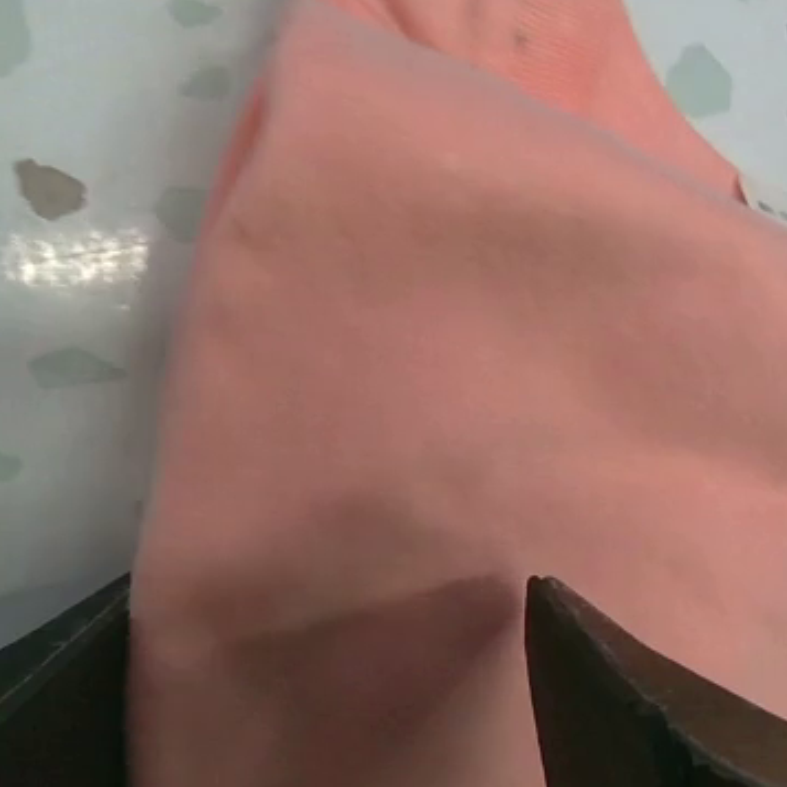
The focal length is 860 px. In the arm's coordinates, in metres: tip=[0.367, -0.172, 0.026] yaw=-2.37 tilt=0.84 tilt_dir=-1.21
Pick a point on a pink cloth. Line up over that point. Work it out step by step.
Pink cloth: at (497, 342)
Going straight down, the gripper lands at: (343, 596)
Error right in the picture ≈ 0.029 m
Error up in the picture ≈ 0.044 m
Picture right, in the arm's axes = (cos(yaw), sin(yaw)) = (cos(-2.37), sin(-2.37)) = (-0.717, -0.697)
Picture up, in the arm's axes = (-sin(yaw), cos(yaw)) = (0.697, -0.717)
Move = error right × picture right + error up × picture up = 0.029 × (-0.717, -0.697) + 0.044 × (0.697, -0.717) = (0.010, -0.052) m
Goal = tip + move = (0.367, -0.172) + (0.010, -0.052) = (0.377, -0.224) m
Length of the move = √(0.010² + (-0.052)²) = 0.053 m
Lined up before moving (within 0.02 m)? 0.053 ≥ 0.02, so no
